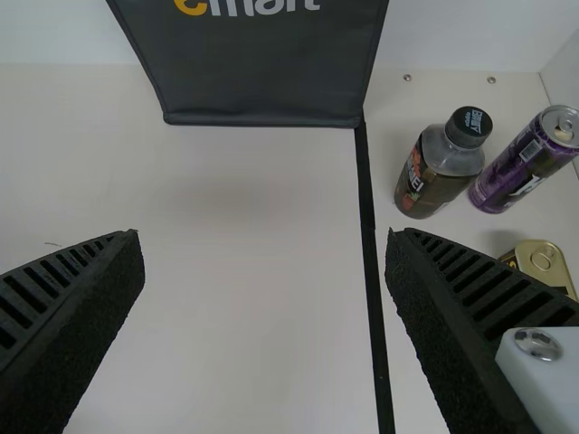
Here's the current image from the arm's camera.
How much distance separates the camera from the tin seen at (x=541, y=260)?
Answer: That's 16.2 in.
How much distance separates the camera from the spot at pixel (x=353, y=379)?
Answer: That's 15.6 in.
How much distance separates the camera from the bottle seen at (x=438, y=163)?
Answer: That's 14.7 in.
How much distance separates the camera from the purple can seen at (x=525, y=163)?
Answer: That's 15.5 in.
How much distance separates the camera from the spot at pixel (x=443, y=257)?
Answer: That's 3.7 in.
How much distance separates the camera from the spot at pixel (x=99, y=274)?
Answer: That's 3.4 in.
